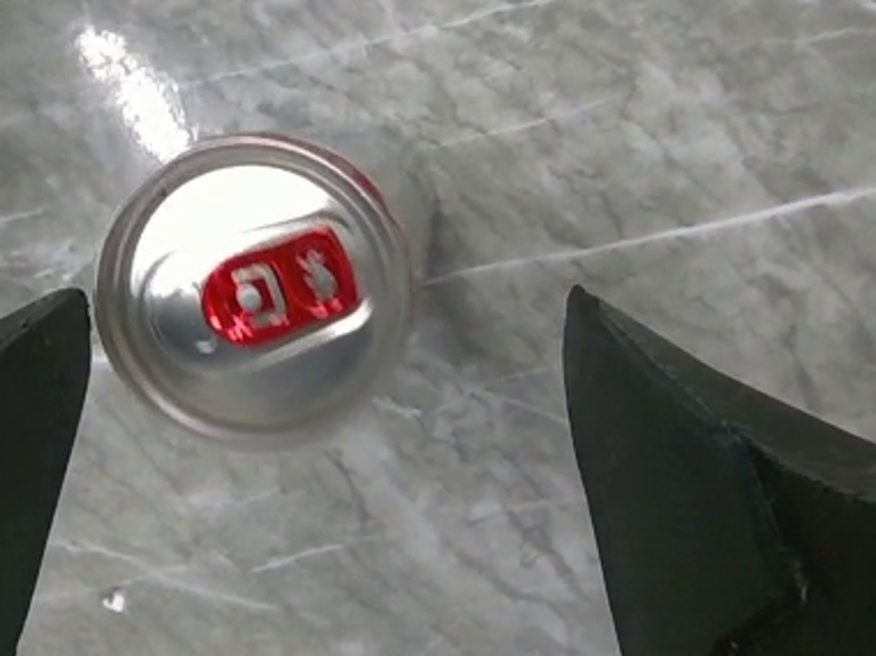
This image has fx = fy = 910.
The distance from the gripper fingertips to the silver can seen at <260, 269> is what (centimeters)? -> 1.3cm
